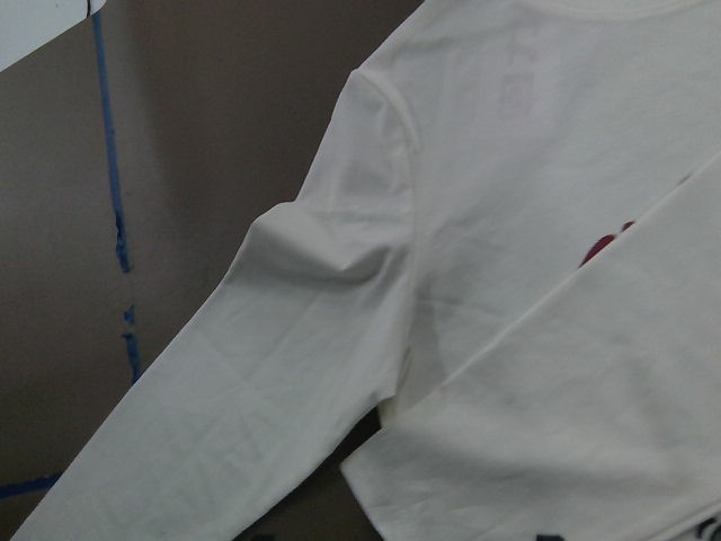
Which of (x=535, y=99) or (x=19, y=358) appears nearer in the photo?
(x=535, y=99)

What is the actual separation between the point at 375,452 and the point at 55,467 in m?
0.275

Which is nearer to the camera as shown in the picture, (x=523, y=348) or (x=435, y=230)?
(x=523, y=348)

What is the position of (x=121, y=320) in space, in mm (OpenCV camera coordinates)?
(-190, 41, 411)

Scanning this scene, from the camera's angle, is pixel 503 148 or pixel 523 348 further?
pixel 503 148

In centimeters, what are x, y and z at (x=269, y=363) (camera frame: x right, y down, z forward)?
(-6.3, 6.5, 35.7)

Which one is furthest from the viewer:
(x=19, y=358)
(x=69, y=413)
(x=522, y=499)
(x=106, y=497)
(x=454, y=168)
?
(x=19, y=358)

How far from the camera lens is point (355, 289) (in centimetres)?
34.1

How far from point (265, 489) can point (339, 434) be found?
0.218 feet

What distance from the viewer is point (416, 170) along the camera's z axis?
1.107 feet

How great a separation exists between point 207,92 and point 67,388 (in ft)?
0.868

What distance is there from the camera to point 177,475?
1.215 feet

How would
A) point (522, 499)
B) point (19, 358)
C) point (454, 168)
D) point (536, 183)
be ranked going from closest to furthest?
1. point (522, 499)
2. point (536, 183)
3. point (454, 168)
4. point (19, 358)

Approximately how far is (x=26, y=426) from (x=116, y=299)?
0.451 feet

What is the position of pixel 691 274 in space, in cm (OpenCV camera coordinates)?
(16.9, 0.3, 26.7)

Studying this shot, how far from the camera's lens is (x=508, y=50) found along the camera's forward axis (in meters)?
0.326

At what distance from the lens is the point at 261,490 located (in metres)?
0.343

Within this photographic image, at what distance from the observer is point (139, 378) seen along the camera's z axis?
0.396 m

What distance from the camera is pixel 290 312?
1.172 ft

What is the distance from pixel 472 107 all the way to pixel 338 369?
0.187 metres

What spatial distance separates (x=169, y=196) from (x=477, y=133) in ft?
0.797

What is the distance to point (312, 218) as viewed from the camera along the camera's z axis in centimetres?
36.1

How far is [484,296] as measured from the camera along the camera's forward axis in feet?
1.003
